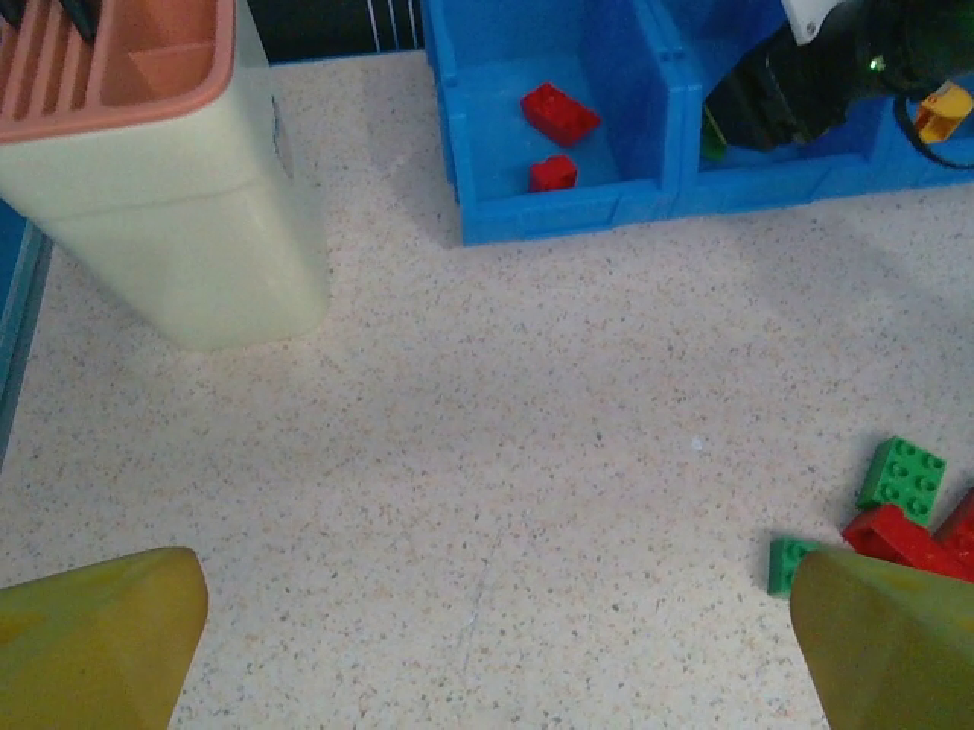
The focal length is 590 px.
[request] Scanning the image from left to right, would you reach the small red plastic brick seen at (880, 533) after or before the gripper?
[reply] After
[request] To push the blue bin seen at (644, 61) off the nearer of the photo's left and right edges, which side of it do I poke, right or left?
[reply] Left
